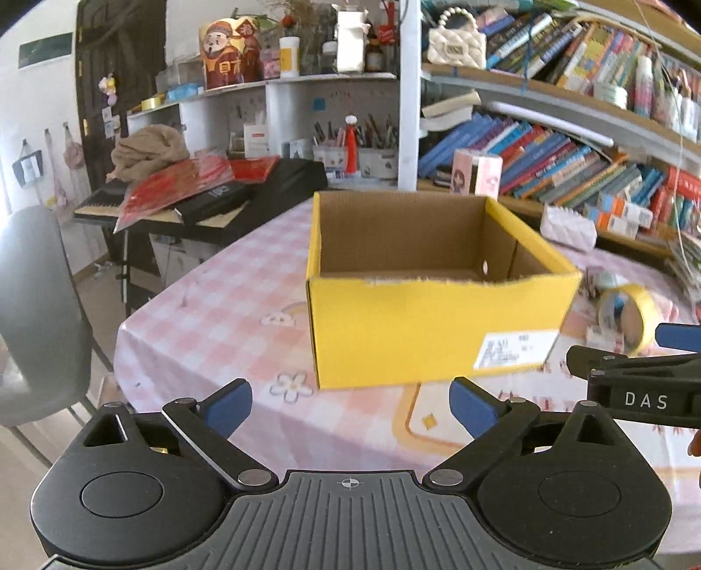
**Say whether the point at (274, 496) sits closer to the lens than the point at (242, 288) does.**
Yep

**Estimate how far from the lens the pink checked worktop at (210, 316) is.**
14.9in

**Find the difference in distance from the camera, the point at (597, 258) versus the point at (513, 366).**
9.3in

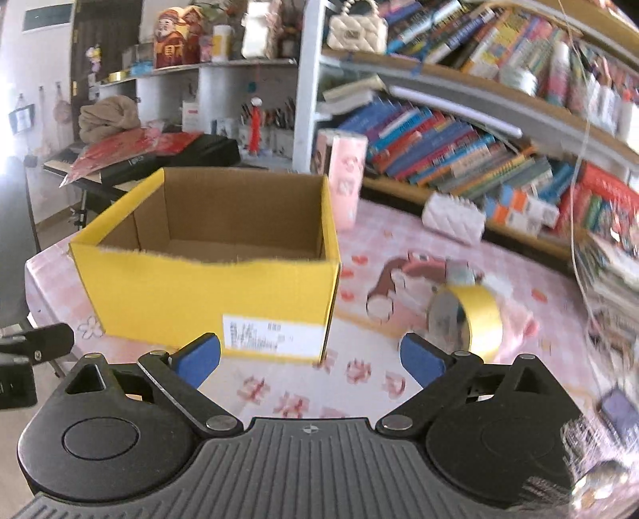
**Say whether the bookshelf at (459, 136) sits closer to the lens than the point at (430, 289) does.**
Nope

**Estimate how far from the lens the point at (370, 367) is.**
11.0in

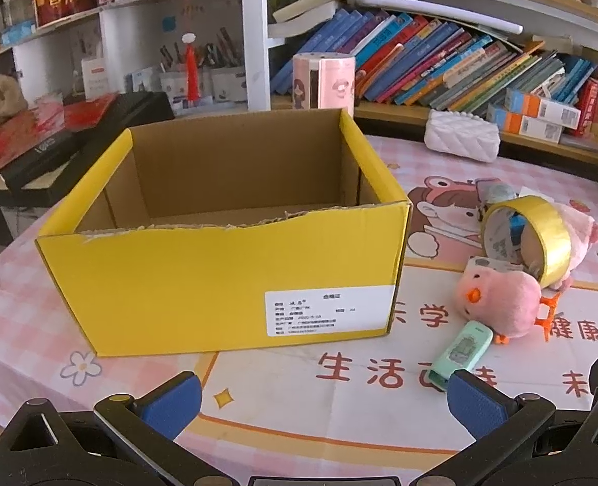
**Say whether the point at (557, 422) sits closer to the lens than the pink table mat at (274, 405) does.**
Yep

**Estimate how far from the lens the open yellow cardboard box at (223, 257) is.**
8.9in

